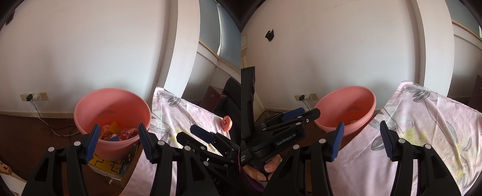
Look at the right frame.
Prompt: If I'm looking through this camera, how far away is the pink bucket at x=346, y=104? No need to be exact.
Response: About 43 cm.

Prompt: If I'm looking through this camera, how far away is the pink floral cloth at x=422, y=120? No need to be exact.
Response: About 22 cm.

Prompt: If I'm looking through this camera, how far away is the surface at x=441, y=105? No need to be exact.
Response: About 23 cm.

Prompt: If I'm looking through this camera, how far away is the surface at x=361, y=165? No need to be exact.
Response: About 16 cm.

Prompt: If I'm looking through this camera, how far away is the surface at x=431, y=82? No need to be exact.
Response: About 51 cm.

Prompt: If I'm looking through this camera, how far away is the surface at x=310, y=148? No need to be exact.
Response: About 7 cm.

